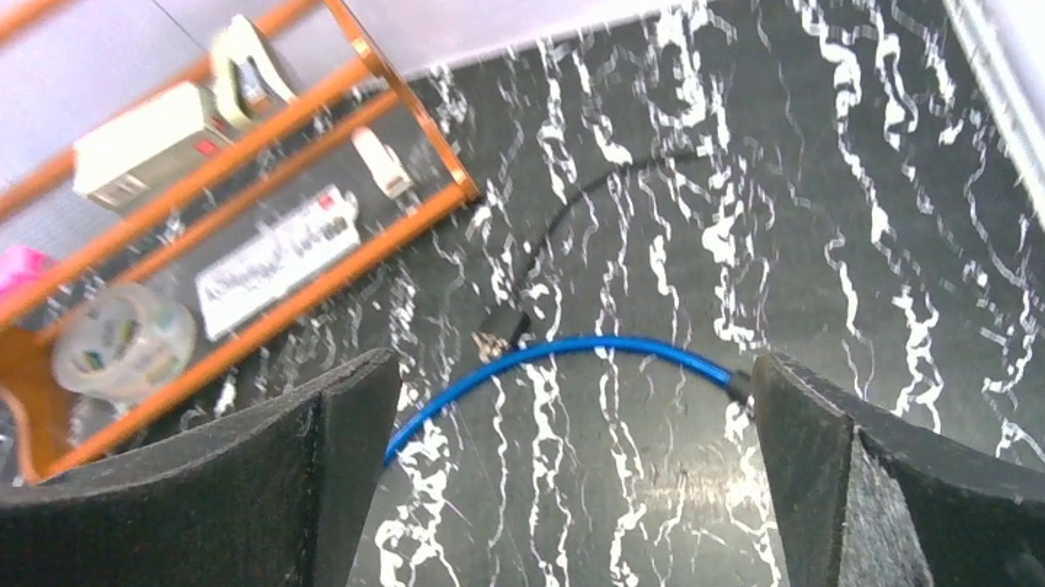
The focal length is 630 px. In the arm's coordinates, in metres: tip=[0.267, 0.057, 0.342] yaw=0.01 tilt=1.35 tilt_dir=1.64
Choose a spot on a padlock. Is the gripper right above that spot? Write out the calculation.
Padlock: at (573, 345)
Going straight down, the gripper lands at: (728, 521)
Offset right in the picture ≈ -0.113 m
Offset up in the picture ≈ 0.142 m
Picture right, in the arm's axes = (cos(yaw), sin(yaw)) = (cos(0.01), sin(0.01)) = (1.000, 0.010)
Picture up, in the arm's axes = (-sin(yaw), cos(yaw)) = (-0.010, 1.000)
Move = offset right × picture right + offset up × picture up = -0.113 × (1.000, 0.010) + 0.142 × (-0.010, 1.000) = (-0.114, 0.141) m
Target = tip + move = (0.267, 0.057) + (-0.114, 0.141) = (0.153, 0.198) m
Distance to move = √((-0.114)² + 0.141²) = 0.181 m
Lined up (within 0.02 m)? 0.181 ≥ 0.02, so no
